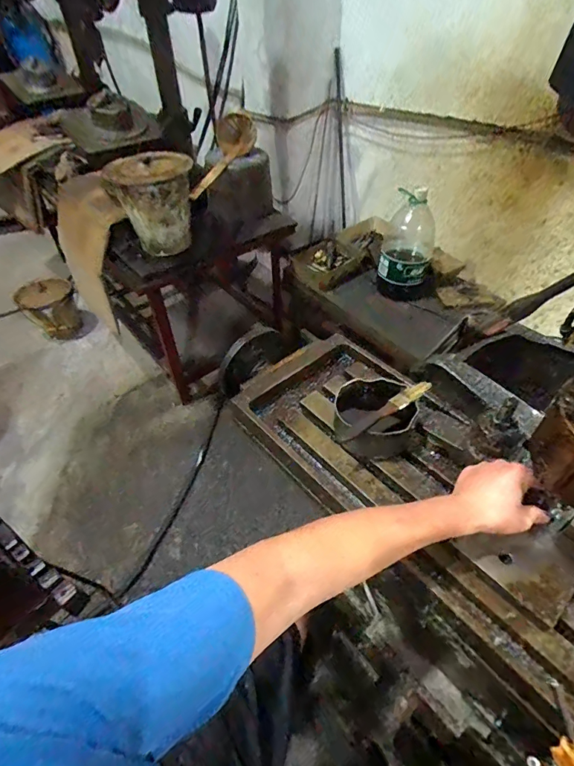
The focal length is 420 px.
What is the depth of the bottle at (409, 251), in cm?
144.7
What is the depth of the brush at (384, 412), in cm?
54.4
